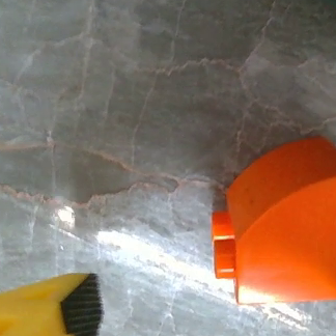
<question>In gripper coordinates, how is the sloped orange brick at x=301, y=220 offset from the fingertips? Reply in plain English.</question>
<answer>15 mm right, 18 mm up and 4 mm forward in the hand's frame.</answer>
